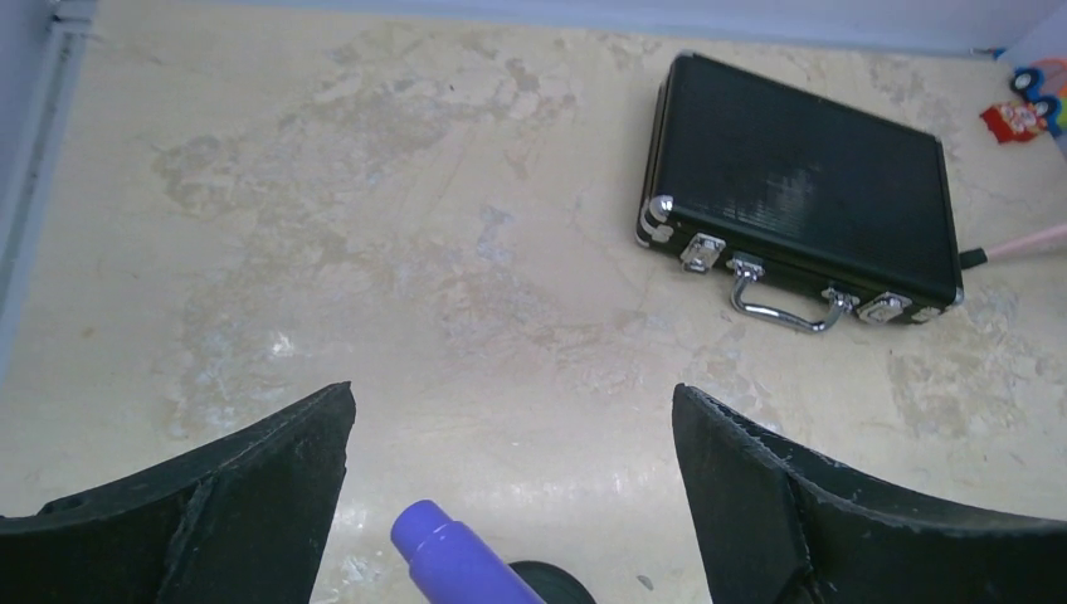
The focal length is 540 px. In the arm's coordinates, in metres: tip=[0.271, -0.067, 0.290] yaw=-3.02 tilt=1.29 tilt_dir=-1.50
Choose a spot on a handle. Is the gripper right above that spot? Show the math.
Handle: at (746, 264)
Going straight down, the gripper lands at: (461, 502)
Error right in the picture ≈ 0.237 m
Error up in the picture ≈ 0.200 m
Picture right, in the arm's axes = (cos(yaw), sin(yaw)) = (cos(-3.02), sin(-3.02)) = (-0.993, -0.121)
Picture up, in the arm's axes = (-sin(yaw), cos(yaw)) = (0.121, -0.993)
Move = error right × picture right + error up × picture up = 0.237 × (-0.993, -0.121) + 0.200 × (0.121, -0.993) = (-0.211, -0.227) m
New position = tip + move = (0.271, -0.067) + (-0.211, -0.227) = (0.060, -0.294) m
Length of the move = √((-0.211)² + (-0.227)²) = 0.310 m
Lined up (within 0.02 m)? 0.310 ≥ 0.02, so no
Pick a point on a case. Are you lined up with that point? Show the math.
Case: at (794, 198)
Going straight down, the gripper lands at: (461, 502)
Error right in the picture ≈ 0.277 m
Error up in the picture ≈ 0.255 m
Picture right, in the arm's axes = (cos(yaw), sin(yaw)) = (cos(-3.02), sin(-3.02)) = (-0.993, -0.121)
Picture up, in the arm's axes = (-sin(yaw), cos(yaw)) = (0.121, -0.993)
Move = error right × picture right + error up × picture up = 0.277 × (-0.993, -0.121) + 0.255 × (0.121, -0.993) = (-0.244, -0.287) m
New position = tip + move = (0.271, -0.067) + (-0.244, -0.287) = (0.027, -0.354) m
Length of the move = √((-0.244)² + (-0.287)²) = 0.377 m
Lined up (within 0.02 m)? 0.377 ≥ 0.02, so no
